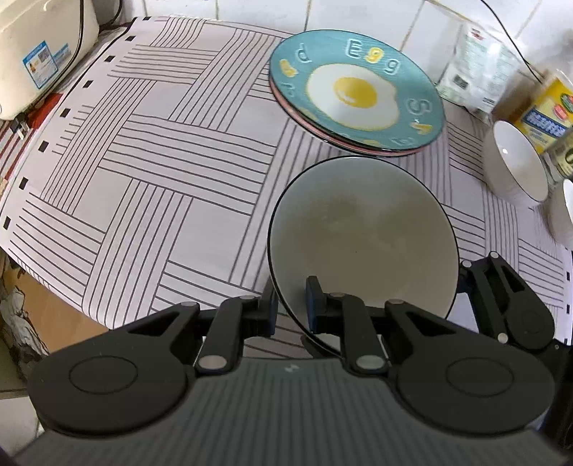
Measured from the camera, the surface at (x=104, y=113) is 26 centimetres away.
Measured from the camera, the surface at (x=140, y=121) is 26 centimetres away.
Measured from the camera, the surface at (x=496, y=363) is 5 centimetres away.
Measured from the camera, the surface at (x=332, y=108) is 26 centimetres away.
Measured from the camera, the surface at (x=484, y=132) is 32 centimetres away.
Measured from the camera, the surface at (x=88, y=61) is 29 centimetres away.
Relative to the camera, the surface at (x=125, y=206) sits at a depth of 23 centimetres.
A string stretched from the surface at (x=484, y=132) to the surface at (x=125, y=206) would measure 50 centimetres.
